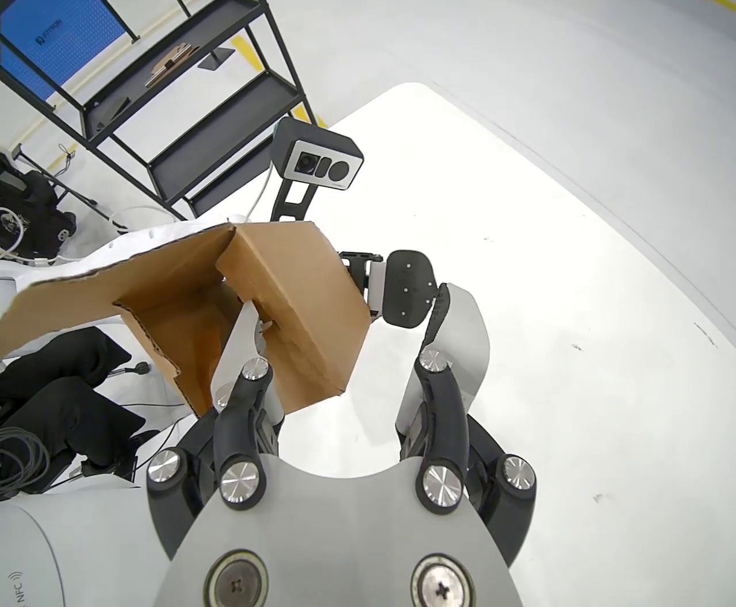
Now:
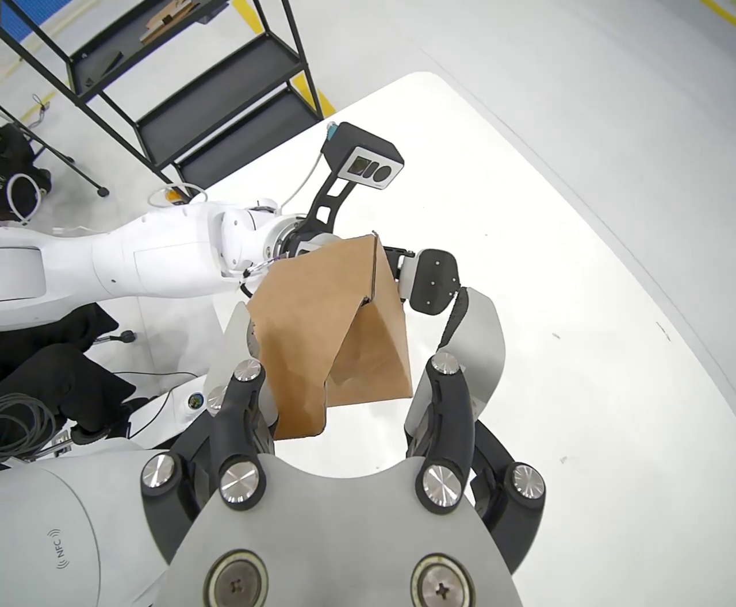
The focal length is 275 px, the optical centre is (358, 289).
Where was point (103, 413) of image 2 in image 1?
[112, 446]
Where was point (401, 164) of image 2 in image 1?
[360, 159]
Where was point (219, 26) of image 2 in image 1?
[226, 71]
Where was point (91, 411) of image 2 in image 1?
[98, 445]
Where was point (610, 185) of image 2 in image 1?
[627, 183]
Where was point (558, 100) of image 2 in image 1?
[561, 103]
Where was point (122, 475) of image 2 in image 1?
[101, 513]
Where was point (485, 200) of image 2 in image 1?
[480, 202]
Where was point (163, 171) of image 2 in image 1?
[174, 207]
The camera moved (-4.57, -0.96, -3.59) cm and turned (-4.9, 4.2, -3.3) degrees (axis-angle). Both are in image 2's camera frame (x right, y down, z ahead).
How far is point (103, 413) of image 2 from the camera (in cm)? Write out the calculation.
Match in image 1: (112, 446)
Lens distortion: too large to triangulate
Estimated depth ≈ 75.3 cm
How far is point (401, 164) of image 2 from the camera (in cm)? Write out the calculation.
Match in image 1: (360, 159)
Lens distortion: small
With the camera's turn undone = (360, 159) rotated by (4.9, -4.2, 3.3) degrees = (348, 129)
Parallax in x = 348 - 401 = -53 px
Pixels from centre = 348 - 358 = -10 px
Depth = (focal length × move right - pixels from centre × move ahead) / parallax = (275 × (-4.57) - (-10) × (-3.59)) / (-53) = (-1256.75 - 35.9) / (-53) = -1292.65 / (-53) = 24.4 cm
